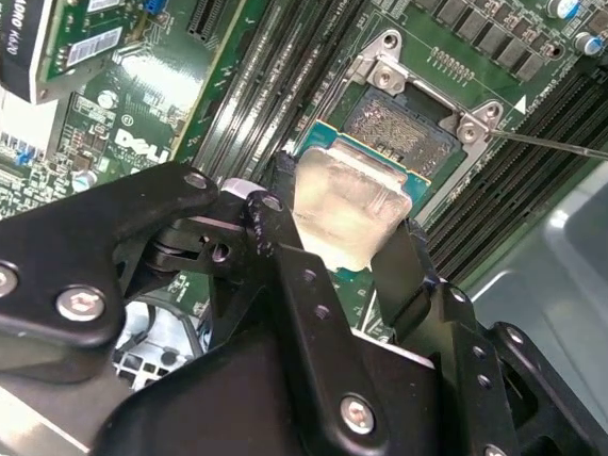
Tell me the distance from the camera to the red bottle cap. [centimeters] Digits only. Not in frame.
